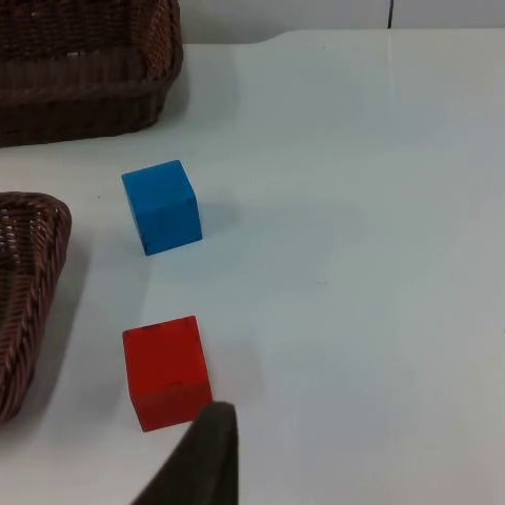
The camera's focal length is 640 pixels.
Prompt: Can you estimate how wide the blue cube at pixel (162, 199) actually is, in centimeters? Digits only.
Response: 4.9

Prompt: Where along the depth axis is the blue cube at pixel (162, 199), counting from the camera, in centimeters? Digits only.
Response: 48.5

